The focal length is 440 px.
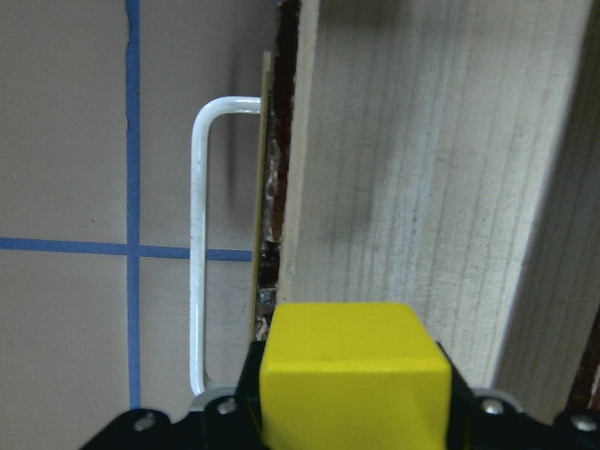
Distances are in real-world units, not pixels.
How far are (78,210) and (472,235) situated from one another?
30.5cm

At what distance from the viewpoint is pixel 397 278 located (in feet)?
0.902

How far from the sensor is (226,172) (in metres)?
0.366

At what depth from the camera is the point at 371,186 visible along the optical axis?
0.837 ft

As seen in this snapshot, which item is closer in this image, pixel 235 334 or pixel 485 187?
pixel 485 187

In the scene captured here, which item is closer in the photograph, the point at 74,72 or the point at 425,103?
the point at 425,103

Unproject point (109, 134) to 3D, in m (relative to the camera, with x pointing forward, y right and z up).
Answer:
(0.345, -0.156, 0.071)

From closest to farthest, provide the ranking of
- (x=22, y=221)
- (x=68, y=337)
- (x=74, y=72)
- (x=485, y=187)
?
(x=485, y=187)
(x=74, y=72)
(x=22, y=221)
(x=68, y=337)

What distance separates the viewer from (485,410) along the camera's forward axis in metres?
0.107

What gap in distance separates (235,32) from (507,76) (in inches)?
7.85

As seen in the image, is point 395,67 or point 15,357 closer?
point 395,67

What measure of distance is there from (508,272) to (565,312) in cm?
5.3

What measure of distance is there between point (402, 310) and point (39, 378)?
392mm

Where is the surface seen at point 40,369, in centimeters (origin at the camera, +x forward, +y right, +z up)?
(40.0, -24.5, -13.4)

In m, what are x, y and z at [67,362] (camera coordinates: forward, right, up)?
(0.401, -0.221, -0.127)

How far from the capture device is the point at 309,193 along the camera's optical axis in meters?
0.254

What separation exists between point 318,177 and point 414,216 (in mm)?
63

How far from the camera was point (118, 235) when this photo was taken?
1.218 ft

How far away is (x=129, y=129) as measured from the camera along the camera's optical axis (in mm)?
346

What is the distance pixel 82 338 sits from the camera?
15.58 inches

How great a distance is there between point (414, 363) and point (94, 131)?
1.039ft

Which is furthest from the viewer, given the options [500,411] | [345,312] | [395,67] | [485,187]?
[485,187]

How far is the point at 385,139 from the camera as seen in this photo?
248 mm
